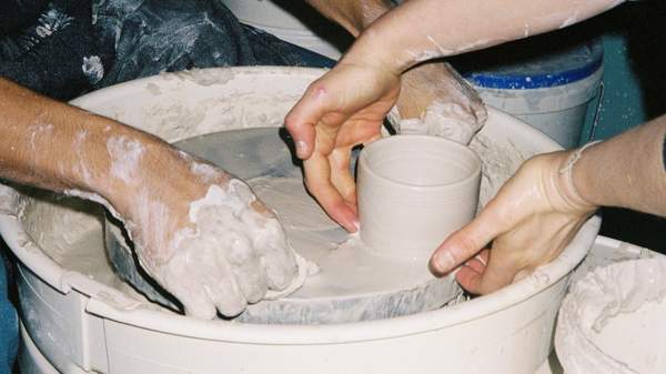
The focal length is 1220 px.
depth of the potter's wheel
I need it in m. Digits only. 1.189
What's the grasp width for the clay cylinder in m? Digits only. 0.110
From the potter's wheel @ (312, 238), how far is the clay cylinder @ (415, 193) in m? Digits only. 0.139
